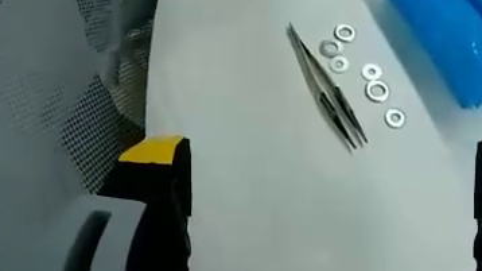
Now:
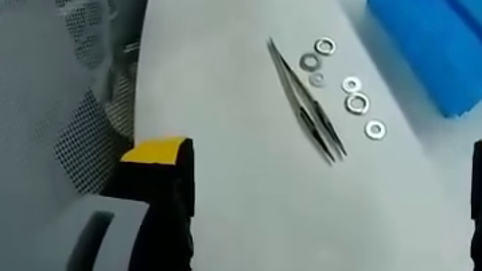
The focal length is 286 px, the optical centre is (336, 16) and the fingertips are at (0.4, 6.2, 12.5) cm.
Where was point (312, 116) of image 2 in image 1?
[333, 102]
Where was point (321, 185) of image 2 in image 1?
[337, 172]
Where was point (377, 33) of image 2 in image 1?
[397, 22]
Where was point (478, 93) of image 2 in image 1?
out of view
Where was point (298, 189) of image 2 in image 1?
[316, 176]
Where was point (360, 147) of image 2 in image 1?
[379, 135]
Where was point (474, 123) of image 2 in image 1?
out of view
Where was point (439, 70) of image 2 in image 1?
[460, 60]
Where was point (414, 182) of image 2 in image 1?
[431, 171]
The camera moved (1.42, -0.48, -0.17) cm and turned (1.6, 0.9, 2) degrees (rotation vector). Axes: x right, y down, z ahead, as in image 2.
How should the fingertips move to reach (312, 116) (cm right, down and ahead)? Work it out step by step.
Match in image 1: (333, 102)
Lens distortion: small
Corrected for the turn = (333, 102) rotated by (-1.6, -0.9, -2) degrees = (332, 111)
Shift in x = 332 - 312 = 20 px
Pixels from centre = 332 - 336 = -4 px
Depth = (focal length × move right - pixels from centre × move ahead) / shift = (286 × 1.42 - (-4) × (-0.17)) / 20 = (406.12 - 0.68) / 20 = 405.44 / 20 = 20.3 cm
Right of the camera ≈ -1.8 cm
Down from the camera ≈ 7.4 cm
From the fingertips = (right, down, depth) - fingertips = (-1.8, 7.4, 20.3) - (0.4, 6.2, 12.5) = (-2.2, 1.2, 7.8) cm
Between the fingers? no
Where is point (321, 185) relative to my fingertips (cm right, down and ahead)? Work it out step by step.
Match in image 1: (337, 172)
Lens distortion: too large to triangulate
Depth ≈ 16.6 cm
Right of the camera ≈ -1.0 cm
Down from the camera ≈ 11.2 cm
From the fingertips = (right, down, depth) - fingertips = (-1.0, 11.2, 16.6) - (0.4, 6.2, 12.5) = (-1.4, 5.0, 4.1) cm
Between the fingers? no
